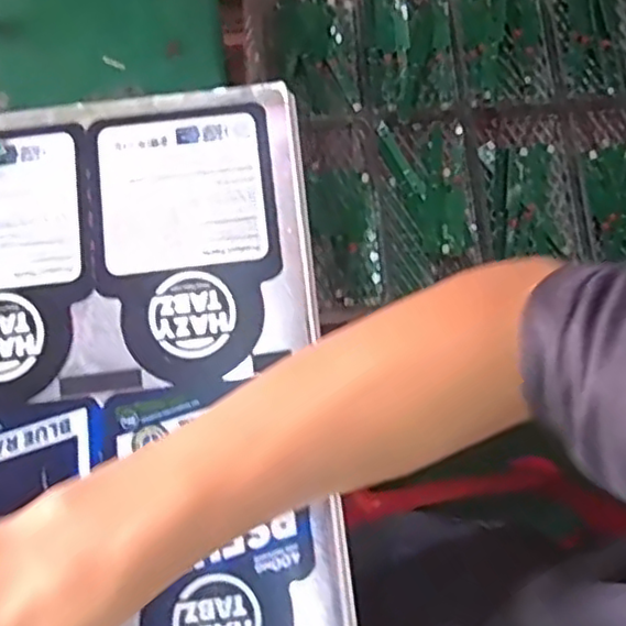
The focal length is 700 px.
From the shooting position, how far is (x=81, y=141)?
37.0 cm

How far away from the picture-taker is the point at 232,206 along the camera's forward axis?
36.4cm

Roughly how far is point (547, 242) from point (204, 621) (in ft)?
1.690

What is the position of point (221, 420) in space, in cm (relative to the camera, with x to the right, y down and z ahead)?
(-3.3, 3.9, 26.2)

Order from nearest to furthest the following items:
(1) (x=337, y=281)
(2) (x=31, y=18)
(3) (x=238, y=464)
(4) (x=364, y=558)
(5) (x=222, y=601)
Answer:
(3) (x=238, y=464) → (5) (x=222, y=601) → (2) (x=31, y=18) → (4) (x=364, y=558) → (1) (x=337, y=281)

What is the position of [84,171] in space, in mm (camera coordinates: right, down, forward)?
(-119, -75, 368)

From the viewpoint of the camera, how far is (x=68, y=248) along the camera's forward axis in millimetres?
364

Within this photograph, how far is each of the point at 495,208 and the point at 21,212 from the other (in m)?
0.483

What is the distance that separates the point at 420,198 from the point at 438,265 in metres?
0.072

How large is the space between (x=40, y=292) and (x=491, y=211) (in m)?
0.482

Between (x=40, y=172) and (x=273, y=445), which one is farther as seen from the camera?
(x=40, y=172)

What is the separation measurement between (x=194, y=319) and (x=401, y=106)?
0.458 meters

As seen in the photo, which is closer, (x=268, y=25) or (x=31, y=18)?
(x=31, y=18)

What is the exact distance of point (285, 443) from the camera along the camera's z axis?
0.265m

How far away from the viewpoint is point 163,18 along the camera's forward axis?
1.311 ft

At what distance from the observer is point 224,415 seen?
26.3cm

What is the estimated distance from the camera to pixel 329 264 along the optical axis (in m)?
0.695

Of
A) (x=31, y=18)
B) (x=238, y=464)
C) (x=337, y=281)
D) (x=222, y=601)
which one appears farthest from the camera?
(x=337, y=281)

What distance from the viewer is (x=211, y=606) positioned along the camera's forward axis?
0.338 m

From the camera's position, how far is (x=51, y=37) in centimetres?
39.4

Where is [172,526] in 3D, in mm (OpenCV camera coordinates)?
(-48, 73, 251)

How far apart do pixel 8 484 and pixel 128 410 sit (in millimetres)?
64
